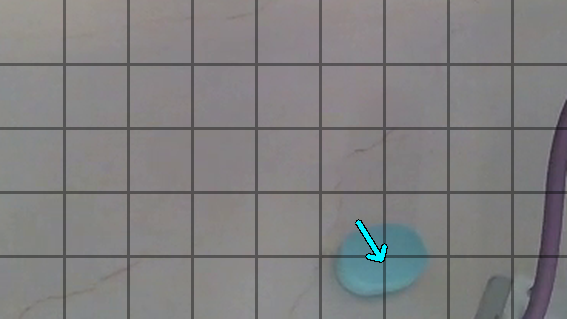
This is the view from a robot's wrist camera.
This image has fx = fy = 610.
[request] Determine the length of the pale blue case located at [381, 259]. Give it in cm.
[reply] 6.1
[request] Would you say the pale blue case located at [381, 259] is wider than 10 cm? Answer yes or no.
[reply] No.
